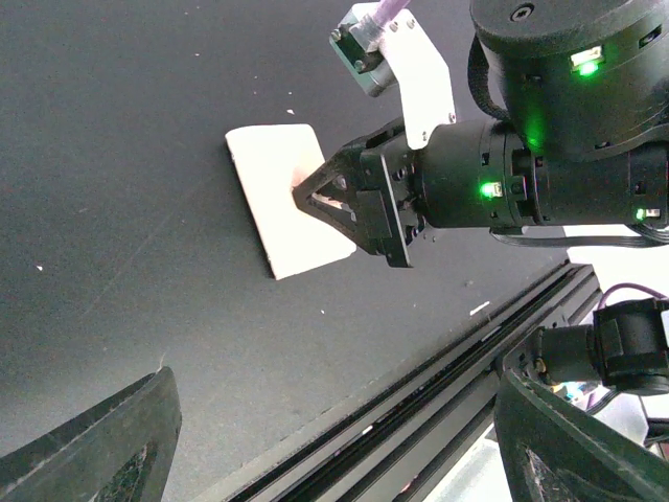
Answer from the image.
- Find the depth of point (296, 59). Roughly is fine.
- 35 centimeters.
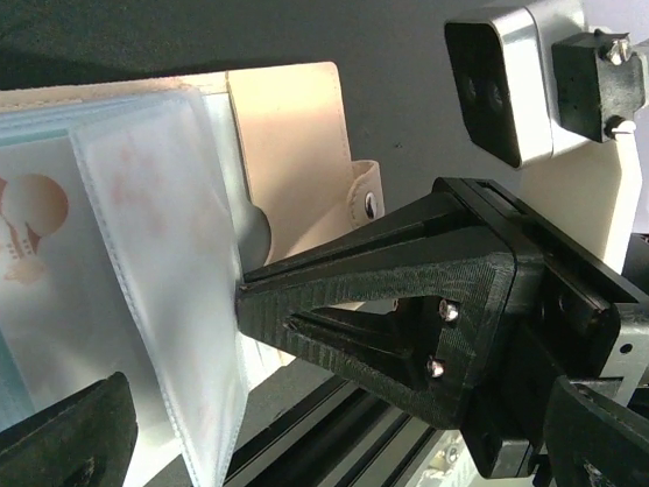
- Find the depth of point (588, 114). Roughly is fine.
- 11 centimeters.
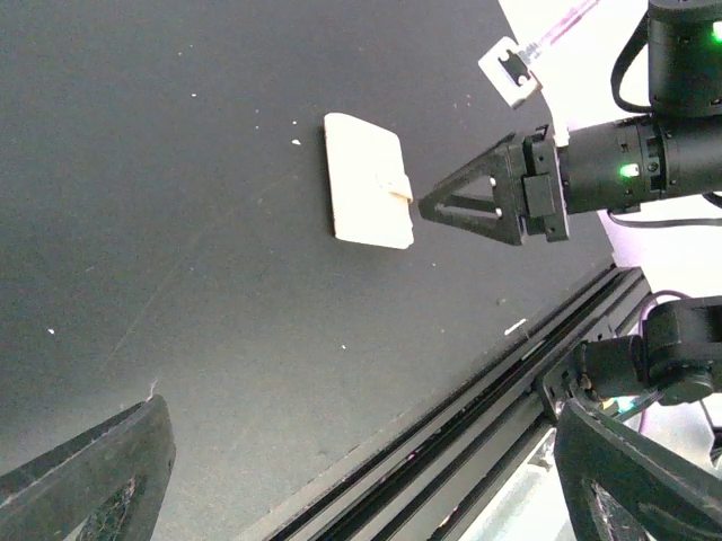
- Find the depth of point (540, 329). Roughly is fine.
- 49 centimeters.
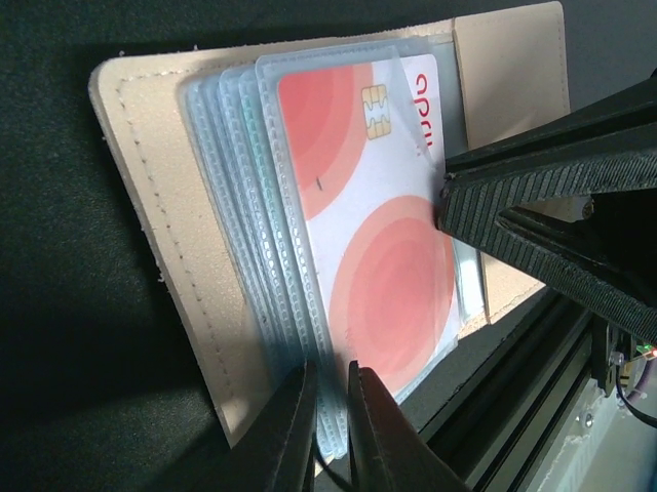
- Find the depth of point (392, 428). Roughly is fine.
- 6 centimeters.
